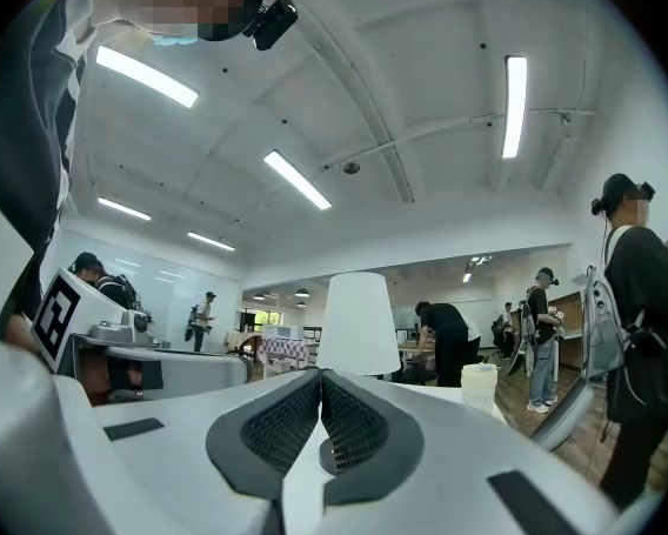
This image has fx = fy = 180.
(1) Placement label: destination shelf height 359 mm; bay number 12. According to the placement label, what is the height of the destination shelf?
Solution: The destination shelf height is 359 mm.
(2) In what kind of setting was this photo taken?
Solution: A large indoor room with white walls
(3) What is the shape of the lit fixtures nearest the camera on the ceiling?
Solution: Long, narrow rectangles
(4) How far away does pixel (181, 140) sit from the point where this was shot? Give it in feet.
Solution: 6.1
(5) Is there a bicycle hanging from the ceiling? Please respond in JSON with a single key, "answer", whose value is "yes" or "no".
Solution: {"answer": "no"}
(6) Which is the more distant of the lamp at (358, 308) and pixel (206, 273)?
Solution: pixel (206, 273)
(7) What depth would a depth sensor at the camera report for pixel (427, 151)? Give it in feet.
Solution: 6.9
(8) The lamp at (358, 308) is how far from pixel (184, 169)? Give it in feet.
Solution: 13.1
